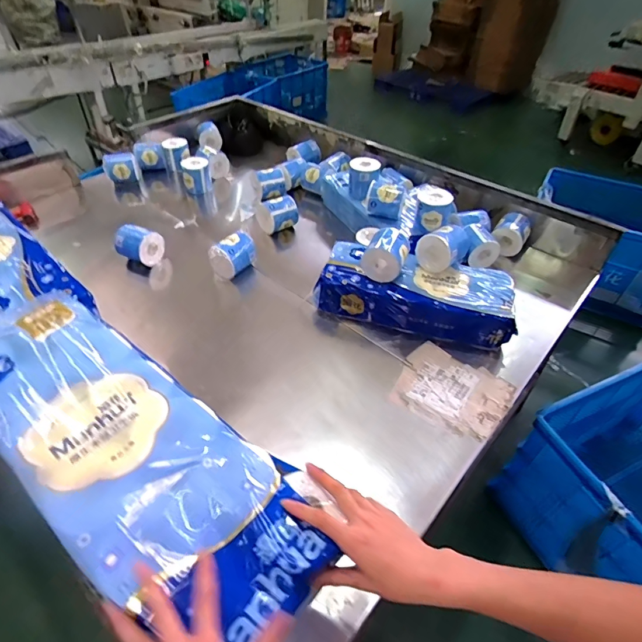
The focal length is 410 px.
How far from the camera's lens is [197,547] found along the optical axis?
0.429m

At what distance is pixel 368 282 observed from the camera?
1085 millimetres

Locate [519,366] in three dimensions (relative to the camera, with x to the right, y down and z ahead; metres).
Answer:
(0.492, 0.112, 1.010)

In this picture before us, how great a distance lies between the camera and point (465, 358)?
3.400ft

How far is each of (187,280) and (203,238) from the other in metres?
0.221

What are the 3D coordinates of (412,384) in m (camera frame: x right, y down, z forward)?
(0.218, 0.152, 0.968)

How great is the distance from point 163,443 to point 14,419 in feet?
0.646

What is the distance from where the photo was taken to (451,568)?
1.359ft

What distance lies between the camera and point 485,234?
1277 mm

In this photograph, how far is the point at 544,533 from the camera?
1232 millimetres

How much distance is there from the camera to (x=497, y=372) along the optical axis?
1.019m

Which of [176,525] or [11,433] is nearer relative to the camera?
[176,525]

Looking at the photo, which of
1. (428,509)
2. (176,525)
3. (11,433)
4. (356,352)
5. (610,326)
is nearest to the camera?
(176,525)

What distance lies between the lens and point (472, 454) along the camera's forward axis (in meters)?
0.840

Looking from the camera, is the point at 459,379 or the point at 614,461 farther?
the point at 614,461

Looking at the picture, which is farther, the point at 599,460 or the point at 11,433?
the point at 599,460

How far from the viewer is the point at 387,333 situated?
3.641ft

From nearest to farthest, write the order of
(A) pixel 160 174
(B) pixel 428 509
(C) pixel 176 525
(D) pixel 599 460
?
(C) pixel 176 525
(B) pixel 428 509
(D) pixel 599 460
(A) pixel 160 174

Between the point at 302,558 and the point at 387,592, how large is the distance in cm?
9.2

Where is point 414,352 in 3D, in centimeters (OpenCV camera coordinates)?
(24.1, 8.2, 105.0)

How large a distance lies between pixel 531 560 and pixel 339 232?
124.9 centimetres

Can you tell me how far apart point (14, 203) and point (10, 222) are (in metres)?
0.465

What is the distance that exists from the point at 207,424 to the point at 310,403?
0.418m
